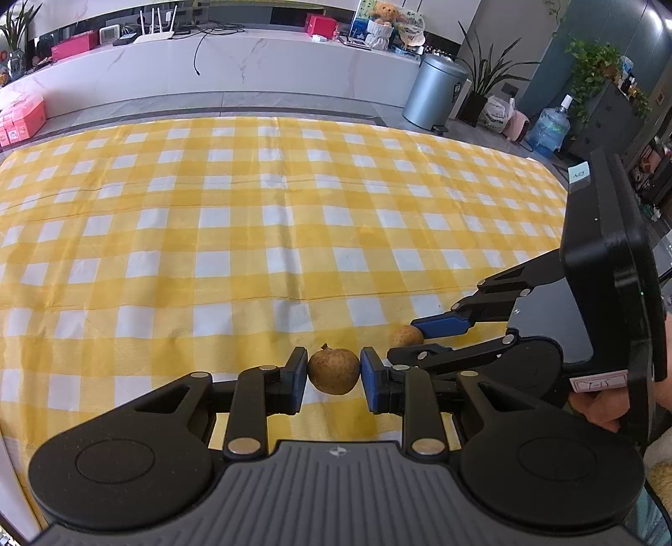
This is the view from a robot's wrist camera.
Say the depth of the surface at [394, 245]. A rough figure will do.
32 cm
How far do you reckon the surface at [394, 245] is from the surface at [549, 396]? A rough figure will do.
23 cm
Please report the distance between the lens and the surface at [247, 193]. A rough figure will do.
31 cm
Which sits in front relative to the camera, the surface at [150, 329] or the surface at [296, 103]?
the surface at [150, 329]
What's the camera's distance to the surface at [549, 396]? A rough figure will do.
11 cm
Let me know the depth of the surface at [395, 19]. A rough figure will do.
129 cm
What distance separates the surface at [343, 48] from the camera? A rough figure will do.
125 cm
